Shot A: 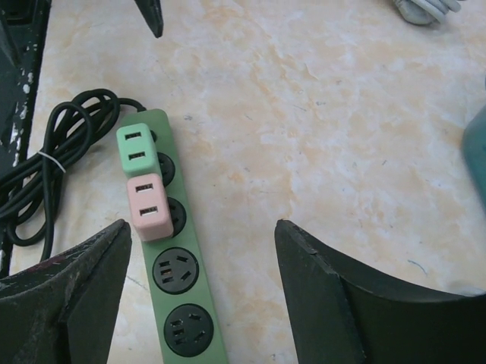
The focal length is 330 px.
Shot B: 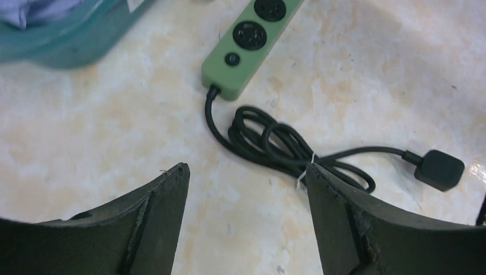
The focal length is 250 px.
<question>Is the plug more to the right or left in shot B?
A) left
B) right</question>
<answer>B) right</answer>
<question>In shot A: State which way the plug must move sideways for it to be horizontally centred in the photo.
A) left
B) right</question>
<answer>B) right</answer>
